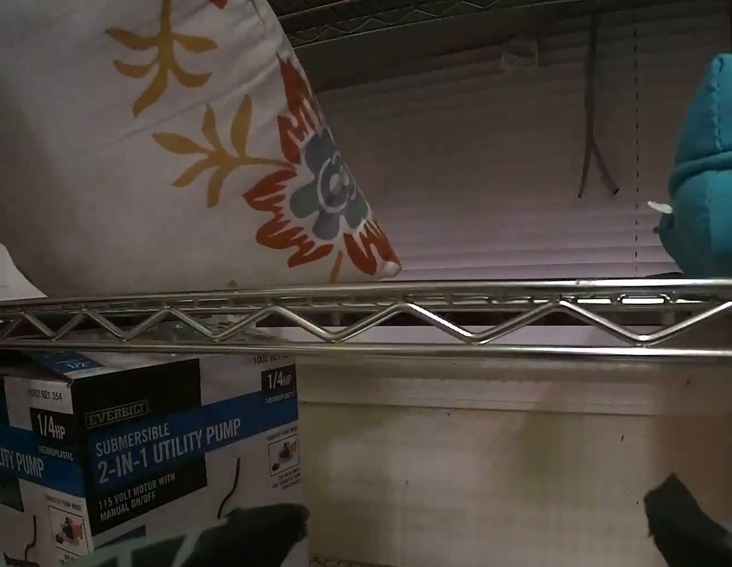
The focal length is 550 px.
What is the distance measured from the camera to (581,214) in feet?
2.390

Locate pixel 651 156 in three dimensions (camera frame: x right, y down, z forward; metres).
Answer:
(0.370, -0.179, 0.683)

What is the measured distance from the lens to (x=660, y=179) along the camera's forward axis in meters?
0.677

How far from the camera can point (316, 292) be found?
8.97 inches

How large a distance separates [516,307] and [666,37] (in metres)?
0.673

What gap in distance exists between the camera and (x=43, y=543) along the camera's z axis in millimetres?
400

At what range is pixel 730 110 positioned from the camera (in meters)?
0.169

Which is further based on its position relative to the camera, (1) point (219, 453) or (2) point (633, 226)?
(2) point (633, 226)

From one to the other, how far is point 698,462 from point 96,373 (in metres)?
0.651

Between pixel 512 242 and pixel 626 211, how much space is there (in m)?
0.165

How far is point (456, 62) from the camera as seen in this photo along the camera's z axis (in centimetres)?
82.1

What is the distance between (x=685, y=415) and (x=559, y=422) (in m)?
0.162

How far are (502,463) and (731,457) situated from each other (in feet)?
0.990

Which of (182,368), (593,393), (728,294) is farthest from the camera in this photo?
(593,393)

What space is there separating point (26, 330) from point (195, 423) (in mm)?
155

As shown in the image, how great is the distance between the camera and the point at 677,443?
1.987 ft

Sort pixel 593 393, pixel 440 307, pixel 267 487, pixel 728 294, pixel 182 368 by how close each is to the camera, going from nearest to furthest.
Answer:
1. pixel 728 294
2. pixel 440 307
3. pixel 182 368
4. pixel 267 487
5. pixel 593 393

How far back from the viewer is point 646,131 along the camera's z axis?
68.6cm

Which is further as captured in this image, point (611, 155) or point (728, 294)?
point (611, 155)

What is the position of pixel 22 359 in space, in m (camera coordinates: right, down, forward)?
(-0.269, 0.054, 0.431)

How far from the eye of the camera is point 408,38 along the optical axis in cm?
77.5

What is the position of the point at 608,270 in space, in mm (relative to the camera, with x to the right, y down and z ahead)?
(326, -27, 711)

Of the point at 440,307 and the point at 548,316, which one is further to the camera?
the point at 440,307
